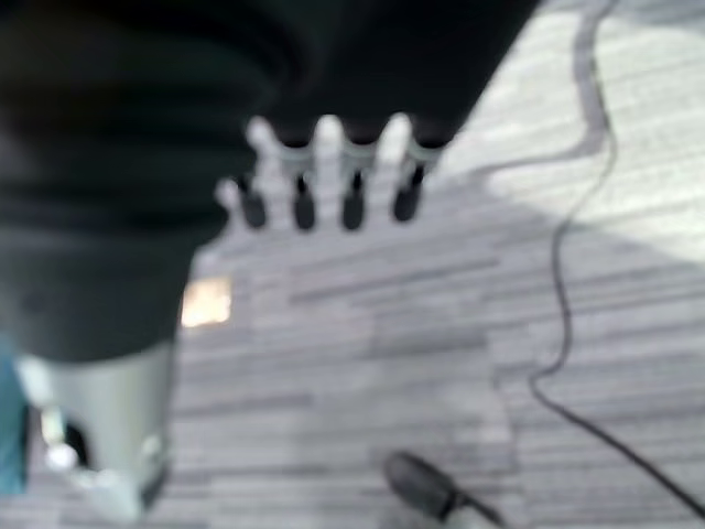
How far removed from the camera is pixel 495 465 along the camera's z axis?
0.555 metres

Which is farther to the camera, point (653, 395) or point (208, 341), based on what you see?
point (208, 341)

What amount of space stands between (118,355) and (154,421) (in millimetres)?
27

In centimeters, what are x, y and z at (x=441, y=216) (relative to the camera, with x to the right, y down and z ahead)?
(19.9, -12.2, 65.6)

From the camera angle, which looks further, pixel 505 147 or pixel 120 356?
pixel 505 147

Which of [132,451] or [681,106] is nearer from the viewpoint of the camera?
[132,451]

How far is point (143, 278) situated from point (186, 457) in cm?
76.6

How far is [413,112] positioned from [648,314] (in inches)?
26.11

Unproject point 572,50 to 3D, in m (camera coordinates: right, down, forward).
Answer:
(0.454, -0.444, 0.666)

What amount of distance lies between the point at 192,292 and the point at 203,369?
6.84 inches

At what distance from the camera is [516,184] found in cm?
63.5

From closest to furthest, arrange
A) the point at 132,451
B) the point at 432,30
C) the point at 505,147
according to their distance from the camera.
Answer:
the point at 432,30, the point at 132,451, the point at 505,147

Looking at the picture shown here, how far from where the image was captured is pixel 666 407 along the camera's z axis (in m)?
0.512

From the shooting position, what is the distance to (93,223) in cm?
5.5

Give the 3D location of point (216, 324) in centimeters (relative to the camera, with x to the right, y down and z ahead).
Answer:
(-25.6, 9.3, 74.6)

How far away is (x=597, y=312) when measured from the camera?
56.3 cm

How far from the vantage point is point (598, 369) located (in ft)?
1.792

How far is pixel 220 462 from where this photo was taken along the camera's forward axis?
0.675m

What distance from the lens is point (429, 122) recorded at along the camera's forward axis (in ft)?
0.290

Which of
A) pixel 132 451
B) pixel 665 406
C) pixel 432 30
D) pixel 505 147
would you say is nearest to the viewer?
pixel 432 30

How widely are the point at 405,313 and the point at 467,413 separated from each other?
0.638 ft

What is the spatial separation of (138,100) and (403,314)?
62.2cm

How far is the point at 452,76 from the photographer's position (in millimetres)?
74
